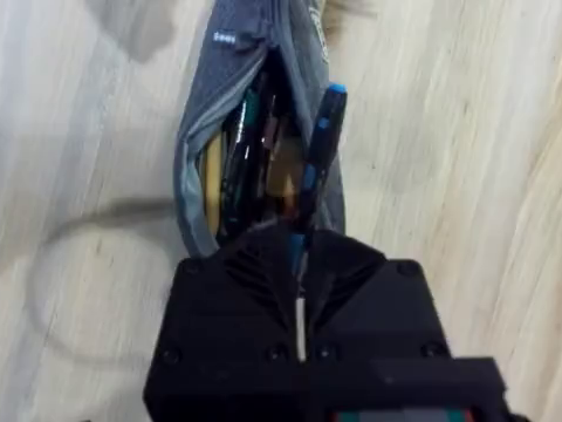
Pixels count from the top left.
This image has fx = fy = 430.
Between the bag at (256,140) and the dark pen at (315,148), the object deeper in the scene is the bag.
Between point (388,379) and point (83,107), the object deeper in the scene is point (83,107).
Between point (415,396) and point (32,77), the object deeper in the scene is point (32,77).
Between point (135,122) and point (367,344), the object deeper in the scene is point (135,122).
Measured from the camera, point (547,376) is 41.5 cm away.
The actual distance between point (388,379) and the bag at (256,140) is close to 22.5 cm.
Taking depth into account, point (135,122) and the dark pen at (315,148) are 19.2 cm apart.
